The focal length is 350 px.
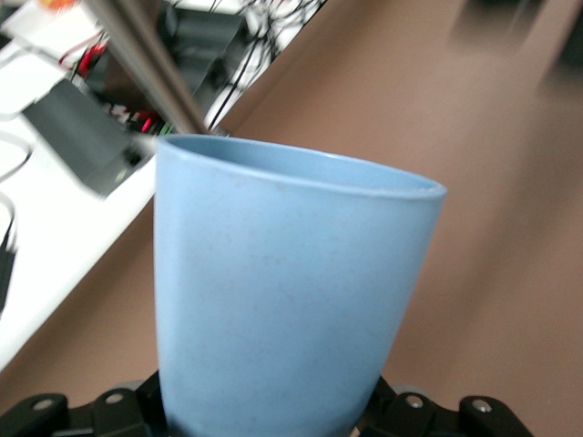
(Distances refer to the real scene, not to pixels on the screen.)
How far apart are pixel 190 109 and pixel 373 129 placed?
0.30 metres

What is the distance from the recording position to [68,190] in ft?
2.12

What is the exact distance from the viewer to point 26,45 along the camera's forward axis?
2.705 ft

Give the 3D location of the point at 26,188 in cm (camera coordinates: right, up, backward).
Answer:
(-50.6, 6.3, -66.2)

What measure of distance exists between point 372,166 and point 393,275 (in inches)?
2.43

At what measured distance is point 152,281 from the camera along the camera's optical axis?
55.7 cm

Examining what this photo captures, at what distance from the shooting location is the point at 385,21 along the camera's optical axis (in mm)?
689

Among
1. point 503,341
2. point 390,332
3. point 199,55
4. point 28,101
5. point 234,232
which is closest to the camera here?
point 234,232

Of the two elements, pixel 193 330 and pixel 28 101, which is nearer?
pixel 193 330

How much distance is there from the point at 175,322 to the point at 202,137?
60 millimetres

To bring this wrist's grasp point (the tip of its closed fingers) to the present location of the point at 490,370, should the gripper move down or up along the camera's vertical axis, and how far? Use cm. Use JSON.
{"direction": "down", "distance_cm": 12.6}

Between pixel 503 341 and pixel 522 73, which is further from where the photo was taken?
pixel 522 73

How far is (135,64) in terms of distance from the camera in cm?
43.1

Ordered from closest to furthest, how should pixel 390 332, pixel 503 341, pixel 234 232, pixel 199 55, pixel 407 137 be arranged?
pixel 234 232 → pixel 390 332 → pixel 503 341 → pixel 407 137 → pixel 199 55

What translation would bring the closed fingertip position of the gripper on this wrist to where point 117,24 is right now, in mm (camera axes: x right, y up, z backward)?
(-184, 279, -218)

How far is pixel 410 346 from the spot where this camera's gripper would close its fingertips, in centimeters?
36.0

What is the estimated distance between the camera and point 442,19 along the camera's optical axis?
0.67 meters

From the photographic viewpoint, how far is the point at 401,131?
23.31 inches

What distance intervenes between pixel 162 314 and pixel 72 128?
2.277 feet

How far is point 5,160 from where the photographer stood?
69.4cm

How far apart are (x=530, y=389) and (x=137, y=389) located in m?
0.49

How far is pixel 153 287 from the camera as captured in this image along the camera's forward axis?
554 millimetres

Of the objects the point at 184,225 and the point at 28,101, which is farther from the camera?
the point at 28,101

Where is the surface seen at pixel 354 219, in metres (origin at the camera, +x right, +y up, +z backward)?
(0.012, 0.000, -0.069)

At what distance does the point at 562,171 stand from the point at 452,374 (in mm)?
346

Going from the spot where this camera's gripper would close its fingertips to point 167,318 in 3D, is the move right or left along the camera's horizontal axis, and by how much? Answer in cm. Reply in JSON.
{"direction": "left", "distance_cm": 2.1}

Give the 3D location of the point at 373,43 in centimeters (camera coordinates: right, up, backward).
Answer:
(15.1, 34.4, -67.3)
